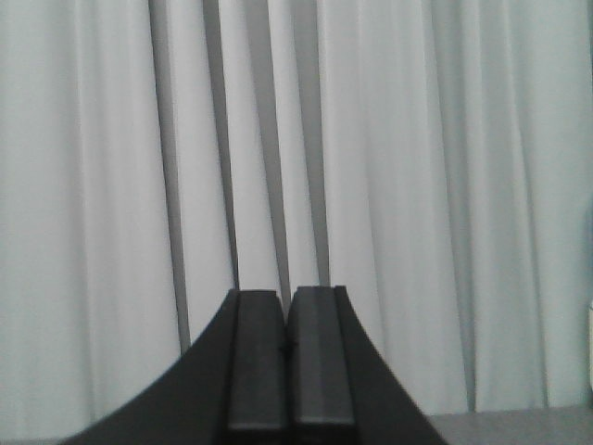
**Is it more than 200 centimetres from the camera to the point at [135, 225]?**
no

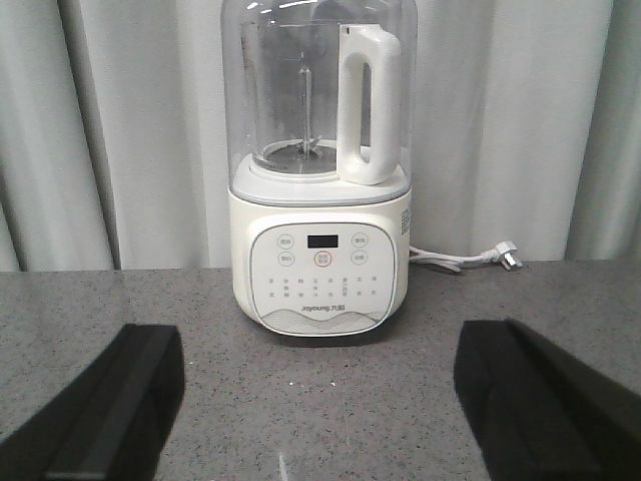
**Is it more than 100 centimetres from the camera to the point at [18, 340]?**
no

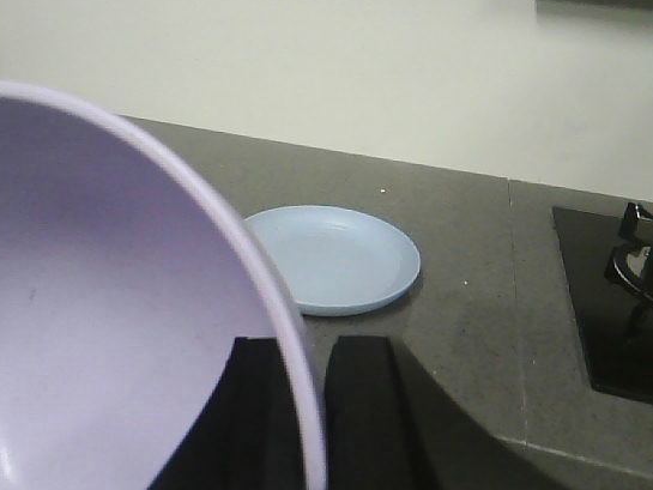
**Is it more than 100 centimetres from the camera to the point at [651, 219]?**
no

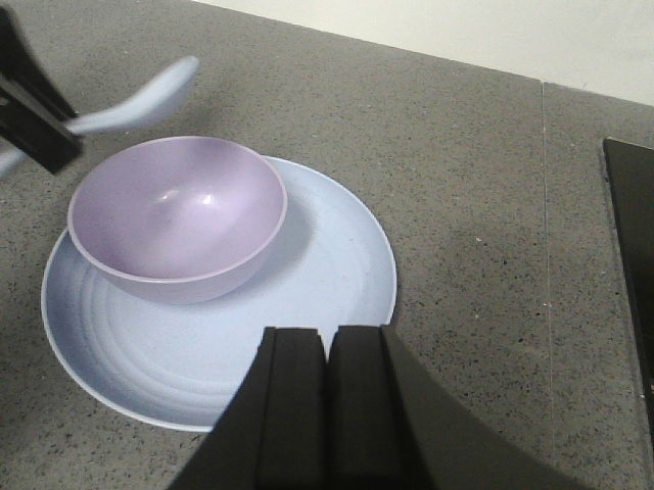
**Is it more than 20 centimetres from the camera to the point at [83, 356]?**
yes

